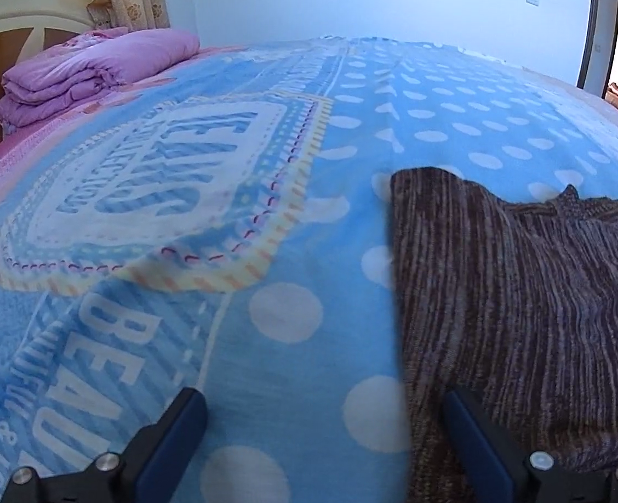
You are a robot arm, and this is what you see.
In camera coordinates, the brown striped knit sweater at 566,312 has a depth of 0.122 m.
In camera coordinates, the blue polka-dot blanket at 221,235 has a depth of 0.175 m.
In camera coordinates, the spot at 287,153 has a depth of 0.250 m.
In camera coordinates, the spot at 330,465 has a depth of 0.089 m.
